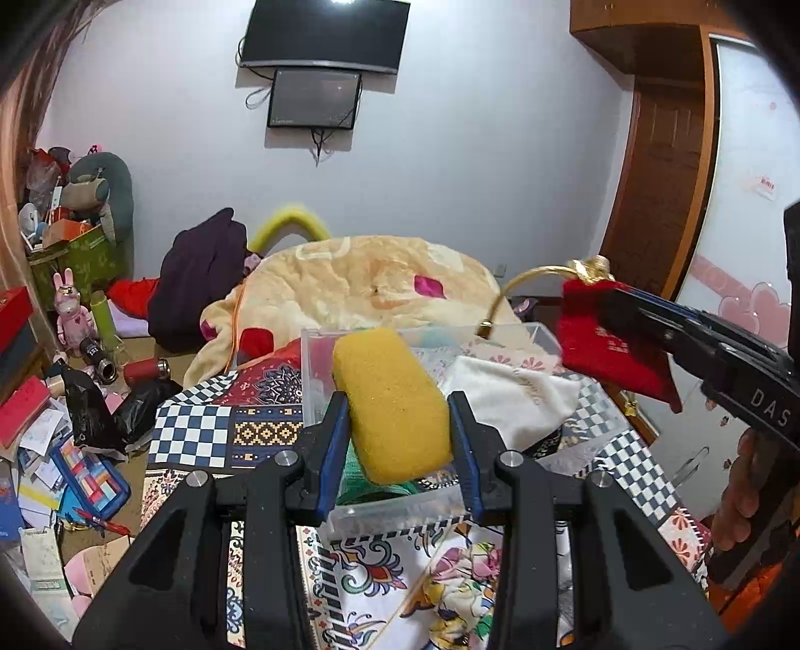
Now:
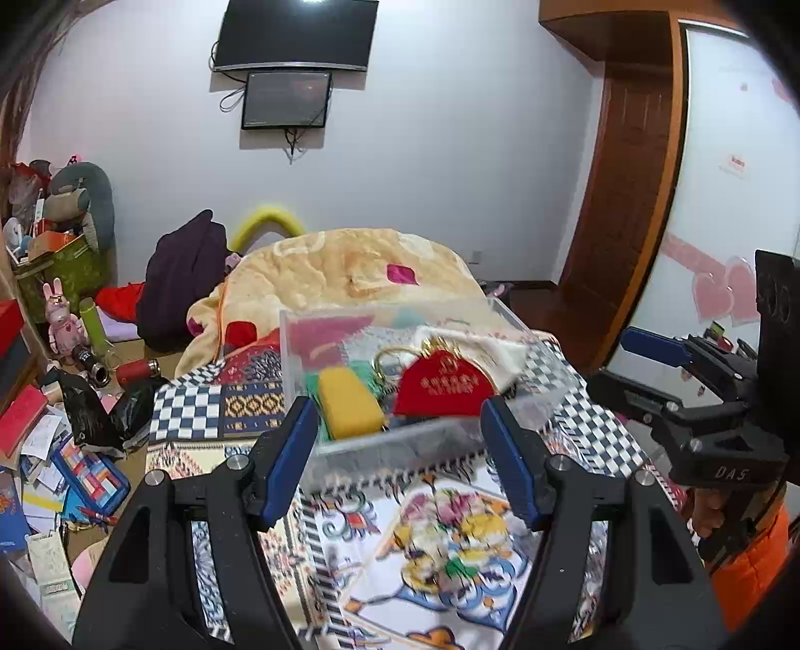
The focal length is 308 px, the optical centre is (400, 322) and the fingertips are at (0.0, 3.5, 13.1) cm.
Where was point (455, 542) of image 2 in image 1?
[489, 599]
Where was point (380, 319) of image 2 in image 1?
[409, 338]
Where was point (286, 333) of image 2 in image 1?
[307, 351]
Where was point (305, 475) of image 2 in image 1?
[326, 520]
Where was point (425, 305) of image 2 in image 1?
[456, 324]
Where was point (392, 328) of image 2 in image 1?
[421, 347]
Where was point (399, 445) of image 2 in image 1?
[431, 490]
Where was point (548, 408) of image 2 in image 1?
[594, 452]
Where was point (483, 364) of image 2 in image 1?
[529, 400]
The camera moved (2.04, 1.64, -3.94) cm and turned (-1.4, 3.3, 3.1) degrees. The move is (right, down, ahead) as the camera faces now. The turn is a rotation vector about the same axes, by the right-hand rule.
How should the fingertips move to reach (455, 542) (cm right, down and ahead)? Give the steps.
Same point in image 1: (489, 599)
Lens distortion: too large to triangulate
Estimated depth: about 18.4 cm
Right of the camera: about 4.1 cm
Down from the camera: about 16.4 cm
Offset = (right, down, depth) - fingertips = (4.1, 16.4, 18.4) - (0.0, 3.5, 13.1) = (4.1, 12.9, 5.3) cm
Would closing now pinch that exact spot? no
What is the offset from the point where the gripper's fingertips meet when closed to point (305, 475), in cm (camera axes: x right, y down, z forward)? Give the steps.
Same point in image 1: (326, 520)
Lens distortion: too large to triangulate
Estimated depth: about 18.9 cm
Right of the camera: about -6.6 cm
Down from the camera: about 10.7 cm
Offset = (right, down, depth) - fingertips = (-6.6, 10.7, 18.9) - (0.0, 3.5, 13.1) = (-6.6, 7.2, 5.8) cm
Would closing now pinch that exact spot? no
